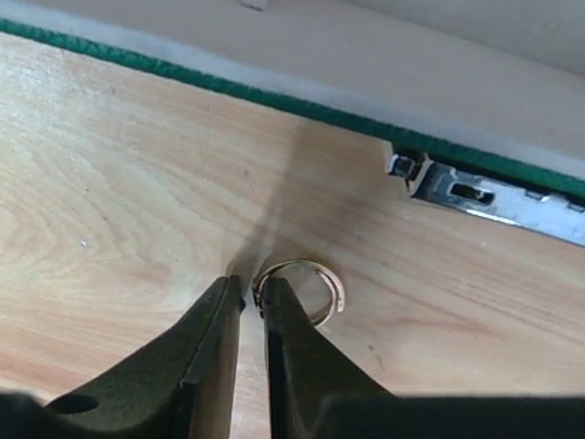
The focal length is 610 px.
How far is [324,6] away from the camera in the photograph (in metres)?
0.101

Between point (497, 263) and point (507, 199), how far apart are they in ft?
0.255

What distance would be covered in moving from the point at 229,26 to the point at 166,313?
3.97 inches

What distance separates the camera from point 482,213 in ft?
0.242

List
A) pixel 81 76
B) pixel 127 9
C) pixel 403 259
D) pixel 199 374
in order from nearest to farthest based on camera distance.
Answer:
pixel 127 9 < pixel 199 374 < pixel 81 76 < pixel 403 259

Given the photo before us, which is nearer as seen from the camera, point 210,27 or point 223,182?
point 210,27

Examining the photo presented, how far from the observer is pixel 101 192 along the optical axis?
13.9cm

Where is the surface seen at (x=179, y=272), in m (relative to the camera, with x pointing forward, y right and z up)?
(0.150, -0.028, -0.013)

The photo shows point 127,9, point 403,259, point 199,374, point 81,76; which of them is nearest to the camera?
point 127,9

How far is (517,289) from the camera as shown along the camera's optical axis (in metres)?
0.149

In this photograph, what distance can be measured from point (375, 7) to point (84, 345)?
11.4cm

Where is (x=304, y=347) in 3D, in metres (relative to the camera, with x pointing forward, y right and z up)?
(0.097, 0.002, -0.020)

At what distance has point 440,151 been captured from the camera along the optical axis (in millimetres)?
68

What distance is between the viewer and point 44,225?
144 mm

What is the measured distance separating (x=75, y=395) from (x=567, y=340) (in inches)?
4.96

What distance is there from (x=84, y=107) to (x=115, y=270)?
0.042 meters

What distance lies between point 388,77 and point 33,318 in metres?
0.126

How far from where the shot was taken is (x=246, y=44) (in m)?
0.065

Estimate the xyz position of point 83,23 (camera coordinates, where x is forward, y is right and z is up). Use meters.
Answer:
(0.057, -0.020, 0.019)

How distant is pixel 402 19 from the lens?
0.368 feet

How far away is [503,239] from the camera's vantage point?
5.60 inches

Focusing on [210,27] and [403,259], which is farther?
[403,259]

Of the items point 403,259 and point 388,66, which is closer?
point 388,66
